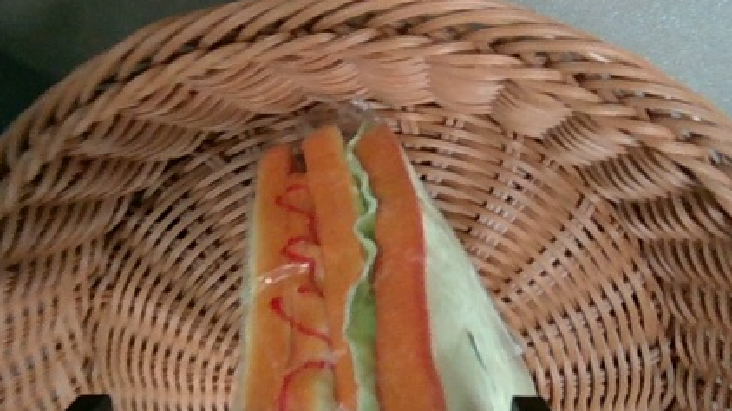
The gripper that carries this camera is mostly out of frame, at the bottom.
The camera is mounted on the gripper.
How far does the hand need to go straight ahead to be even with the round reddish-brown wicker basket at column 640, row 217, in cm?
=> approx. 5.8 cm
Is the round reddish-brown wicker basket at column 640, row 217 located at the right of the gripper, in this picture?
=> yep
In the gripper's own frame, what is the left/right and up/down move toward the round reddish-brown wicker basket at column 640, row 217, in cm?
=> right: 10.1 cm, then up: 3.5 cm
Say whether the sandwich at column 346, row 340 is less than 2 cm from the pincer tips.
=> nope
